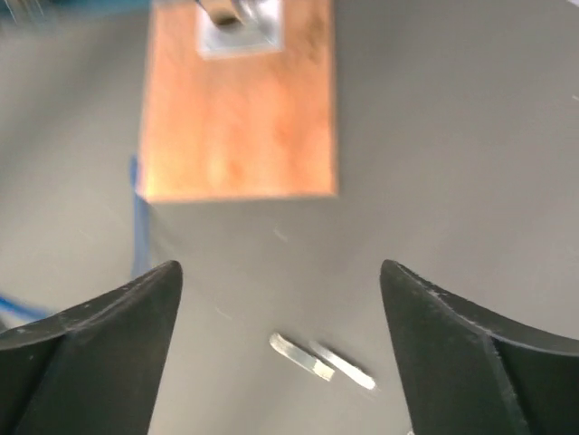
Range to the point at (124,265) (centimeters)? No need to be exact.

approximately 41 centimeters

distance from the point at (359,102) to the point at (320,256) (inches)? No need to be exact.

approximately 7 inches

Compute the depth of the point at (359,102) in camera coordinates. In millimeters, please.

approximately 398 millimeters

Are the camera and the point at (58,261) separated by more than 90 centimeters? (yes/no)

no

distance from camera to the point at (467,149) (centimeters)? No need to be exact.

approximately 37 centimeters

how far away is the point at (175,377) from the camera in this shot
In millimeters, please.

approximately 383 millimeters

